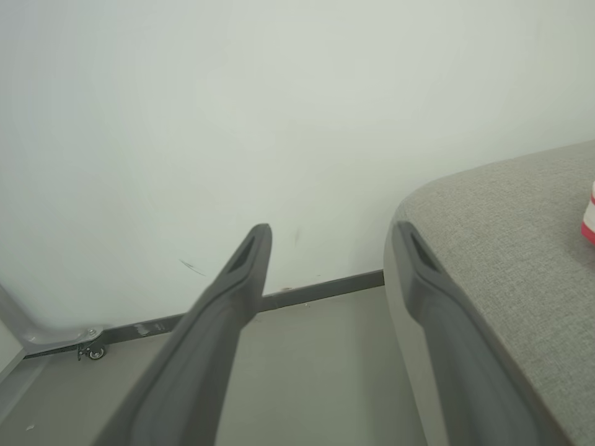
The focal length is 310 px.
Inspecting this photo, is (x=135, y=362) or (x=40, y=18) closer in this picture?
(x=40, y=18)

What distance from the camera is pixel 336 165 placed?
2.002ft

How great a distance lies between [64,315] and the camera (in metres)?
0.81

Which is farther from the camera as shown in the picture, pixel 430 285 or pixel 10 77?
pixel 10 77

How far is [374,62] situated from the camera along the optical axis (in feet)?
1.69

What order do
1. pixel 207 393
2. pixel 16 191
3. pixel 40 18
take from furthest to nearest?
pixel 16 191 > pixel 40 18 > pixel 207 393

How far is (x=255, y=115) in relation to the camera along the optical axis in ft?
1.86

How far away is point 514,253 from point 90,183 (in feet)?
2.37

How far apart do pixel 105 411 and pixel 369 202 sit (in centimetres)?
69.4

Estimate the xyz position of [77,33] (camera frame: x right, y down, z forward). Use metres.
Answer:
(-0.362, -0.312, 0.512)

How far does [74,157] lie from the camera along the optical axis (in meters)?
0.61

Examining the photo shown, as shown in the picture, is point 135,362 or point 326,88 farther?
point 135,362

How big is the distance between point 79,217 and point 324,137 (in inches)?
21.51

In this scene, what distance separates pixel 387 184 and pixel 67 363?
0.92 meters

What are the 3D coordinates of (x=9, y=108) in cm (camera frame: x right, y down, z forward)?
(-52.9, -21.0, 57.3)

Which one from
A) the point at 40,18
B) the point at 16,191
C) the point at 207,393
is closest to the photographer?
the point at 207,393

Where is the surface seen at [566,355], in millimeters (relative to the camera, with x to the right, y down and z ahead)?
(149, 74, 159)

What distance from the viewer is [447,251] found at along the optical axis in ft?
0.90

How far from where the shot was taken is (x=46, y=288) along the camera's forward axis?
768 millimetres

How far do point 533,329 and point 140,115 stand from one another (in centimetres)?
63.9

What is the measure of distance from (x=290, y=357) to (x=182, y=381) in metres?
0.63

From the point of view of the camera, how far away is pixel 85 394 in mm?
712

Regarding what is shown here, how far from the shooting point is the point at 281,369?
625 millimetres
